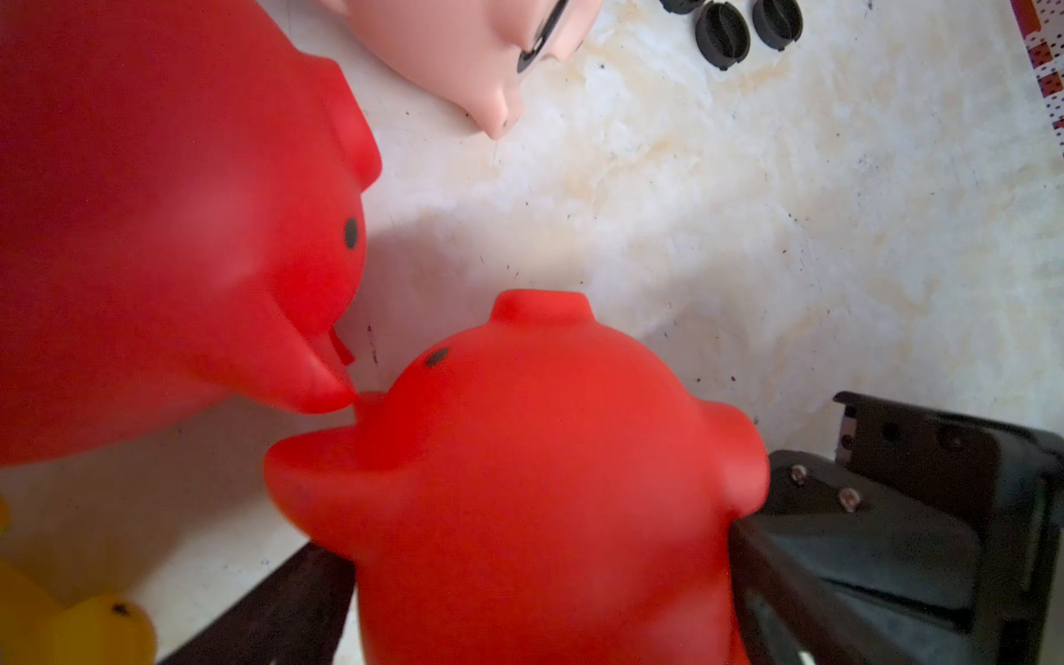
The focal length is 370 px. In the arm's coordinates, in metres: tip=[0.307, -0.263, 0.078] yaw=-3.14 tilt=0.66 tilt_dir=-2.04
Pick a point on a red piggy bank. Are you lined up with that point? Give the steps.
Red piggy bank: pixel (530, 495)
Where the gripper would land if lowered vertically: (536, 540)
Offset right in the picture ≈ -0.009 m
Offset up in the picture ≈ 0.017 m
Picture right, in the arm's axes = (cos(yaw), sin(yaw)) = (cos(-3.14), sin(-3.14)) = (-1.000, -0.002)
Picture up, in the arm's axes = (-sin(yaw), cos(yaw)) = (0.002, -1.000)
Move = offset right * picture right + offset up * picture up = -0.009 * (-1.000, -0.002) + 0.017 * (0.002, -1.000) = (0.009, -0.017) m
Target = tip + move = (0.307, -0.263) + (0.009, -0.017) = (0.316, -0.280) m
Length of the move = sqrt(0.009^2 + (-0.017)^2) = 0.019 m
Lined up (within 0.02 m)? 0.019 < 0.02, so yes
